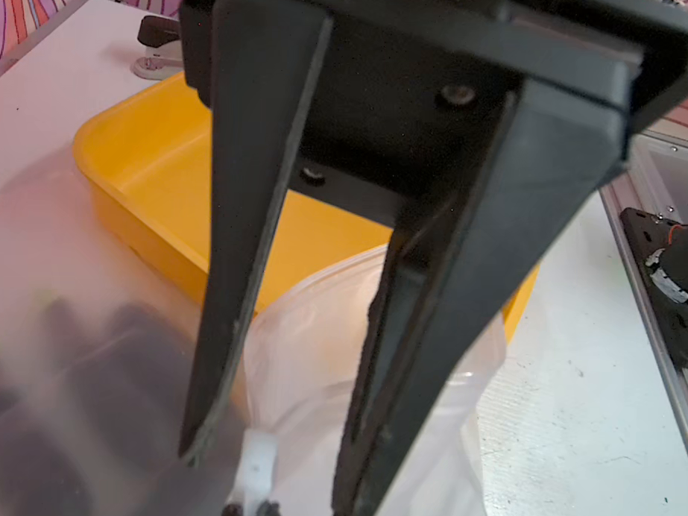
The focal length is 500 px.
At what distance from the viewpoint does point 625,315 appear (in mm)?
536

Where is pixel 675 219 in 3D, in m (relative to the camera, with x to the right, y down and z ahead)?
(0.364, -0.042, 0.655)

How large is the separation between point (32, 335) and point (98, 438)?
3.54 inches

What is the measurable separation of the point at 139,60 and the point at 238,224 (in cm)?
56.4

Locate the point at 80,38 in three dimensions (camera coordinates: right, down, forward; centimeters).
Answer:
(-33.3, -26.1, 57.3)

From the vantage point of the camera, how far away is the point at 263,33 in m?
0.088

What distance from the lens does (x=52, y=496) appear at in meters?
0.269

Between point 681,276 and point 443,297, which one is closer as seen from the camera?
point 443,297

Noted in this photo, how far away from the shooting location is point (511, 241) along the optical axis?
3.85 inches

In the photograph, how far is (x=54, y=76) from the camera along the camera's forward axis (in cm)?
51.1

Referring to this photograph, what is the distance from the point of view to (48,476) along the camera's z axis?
274 mm

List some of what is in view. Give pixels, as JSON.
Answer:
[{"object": "white zipper slider", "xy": [260, 458]}]

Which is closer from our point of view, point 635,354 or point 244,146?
point 244,146

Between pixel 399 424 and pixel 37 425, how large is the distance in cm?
28.6

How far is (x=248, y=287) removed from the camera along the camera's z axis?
0.094 meters

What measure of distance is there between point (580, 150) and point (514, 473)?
0.343 m

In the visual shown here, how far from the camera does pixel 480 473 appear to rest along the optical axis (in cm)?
37.6

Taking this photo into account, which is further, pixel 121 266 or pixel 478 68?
pixel 121 266
